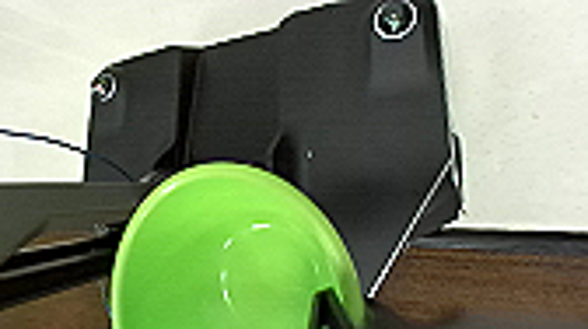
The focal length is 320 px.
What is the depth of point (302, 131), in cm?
44.4
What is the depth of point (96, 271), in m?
0.28
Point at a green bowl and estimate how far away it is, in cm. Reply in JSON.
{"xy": [232, 250], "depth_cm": 17.5}
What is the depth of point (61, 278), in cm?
25.8
